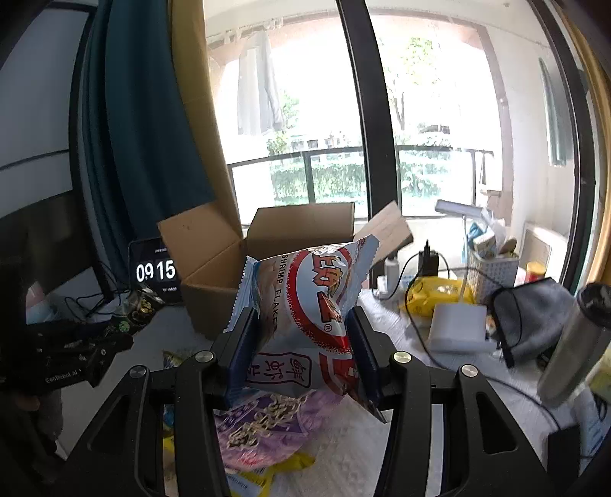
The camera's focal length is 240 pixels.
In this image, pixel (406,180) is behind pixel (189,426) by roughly sixty-nine inches.
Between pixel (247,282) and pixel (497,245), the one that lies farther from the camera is pixel (497,245).
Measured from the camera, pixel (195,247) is seventeen inches away.
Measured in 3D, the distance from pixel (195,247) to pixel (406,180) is seventy-three inches.
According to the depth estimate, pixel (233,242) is twenty-one inches from the camera.
